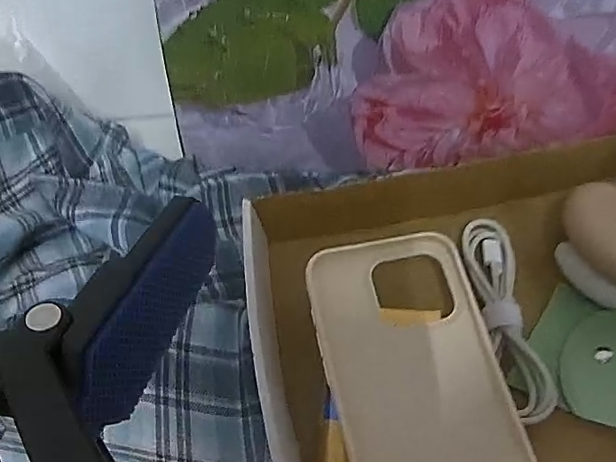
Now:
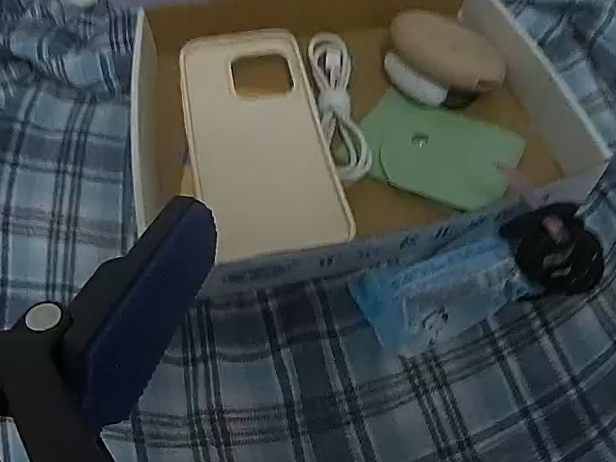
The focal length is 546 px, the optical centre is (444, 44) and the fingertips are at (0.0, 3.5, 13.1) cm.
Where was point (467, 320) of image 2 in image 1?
out of view
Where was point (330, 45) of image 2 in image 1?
[487, 232]
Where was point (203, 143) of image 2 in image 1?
[348, 387]
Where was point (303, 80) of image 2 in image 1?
[467, 299]
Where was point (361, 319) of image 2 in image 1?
out of view
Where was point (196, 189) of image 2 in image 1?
[348, 447]
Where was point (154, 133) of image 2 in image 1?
[279, 363]
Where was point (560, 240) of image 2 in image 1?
out of view
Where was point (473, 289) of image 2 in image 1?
out of view
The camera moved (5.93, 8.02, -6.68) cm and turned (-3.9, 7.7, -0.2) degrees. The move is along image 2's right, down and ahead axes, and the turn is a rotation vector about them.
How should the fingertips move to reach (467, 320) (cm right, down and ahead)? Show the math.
Same point in image 1: out of view, so can't triangulate
Depth ≈ 22.4 cm
Right of the camera ≈ 1.0 cm
Down from the camera ≈ 12.5 cm
Offset = (right, down, depth) - fingertips = (1.0, 12.5, 22.4) - (0.0, 3.5, 13.1) = (1.0, 9.0, 9.3) cm
Is that point where the fingertips would close? no
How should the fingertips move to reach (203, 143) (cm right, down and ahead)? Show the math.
Same point in image 1: (348, 387)
Lens distortion: too large to triangulate
Depth ≈ 26.2 cm
Right of the camera ≈ -12.6 cm
Down from the camera ≈ 5.2 cm
Offset = (right, down, depth) - fingertips = (-12.6, 5.2, 26.2) - (0.0, 3.5, 13.1) = (-12.6, 1.7, 13.1) cm
Is that point where the fingertips would close? no
